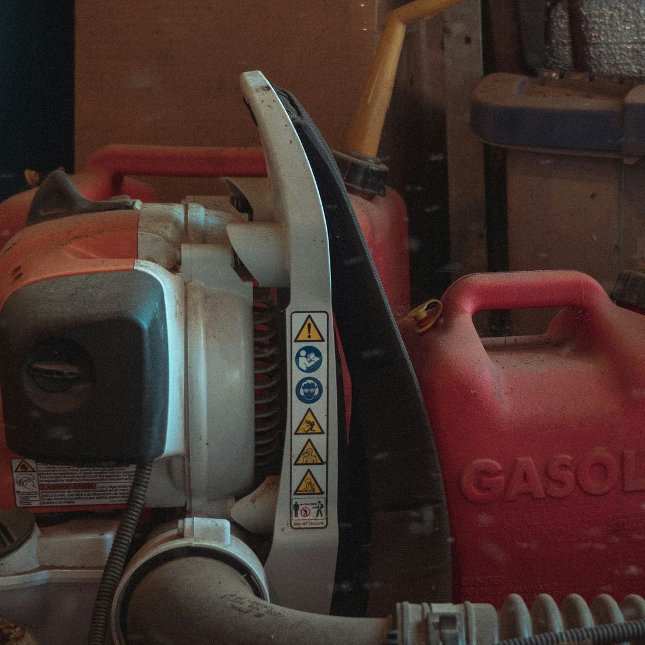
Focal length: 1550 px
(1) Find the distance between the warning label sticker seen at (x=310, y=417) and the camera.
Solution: Around 1.30 metres.
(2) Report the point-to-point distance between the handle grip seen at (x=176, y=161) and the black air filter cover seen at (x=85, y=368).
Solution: About 0.49 metres, straight-line.
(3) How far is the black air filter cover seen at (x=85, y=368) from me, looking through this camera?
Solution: The camera is 1.21 metres from the black air filter cover seen at (x=85, y=368).
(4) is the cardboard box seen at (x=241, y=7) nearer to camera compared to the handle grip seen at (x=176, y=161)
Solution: no
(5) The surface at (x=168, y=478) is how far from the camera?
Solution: The surface at (x=168, y=478) sits about 1.30 metres away.
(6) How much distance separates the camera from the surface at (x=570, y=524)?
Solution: Somewhere near 1.33 metres.
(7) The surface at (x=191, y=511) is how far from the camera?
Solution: The camera is 1.31 metres from the surface at (x=191, y=511).
